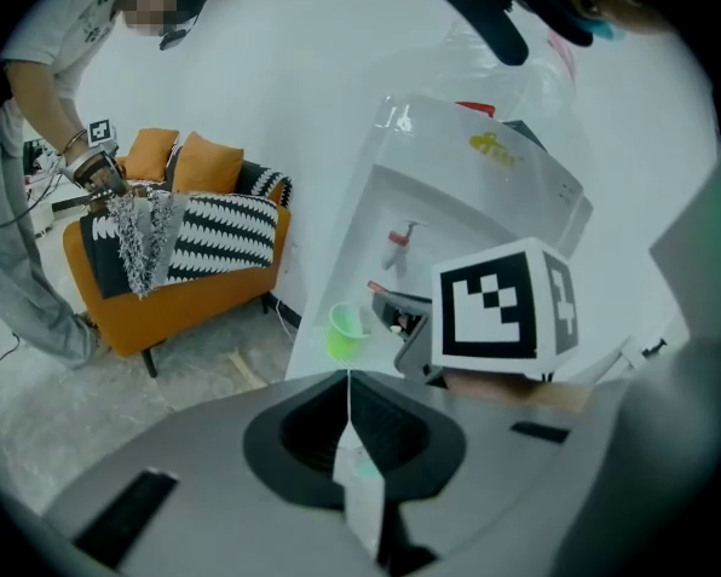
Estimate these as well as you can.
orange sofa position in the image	[184, 303]
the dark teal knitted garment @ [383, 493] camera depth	No dark teal knitted garment in this image.
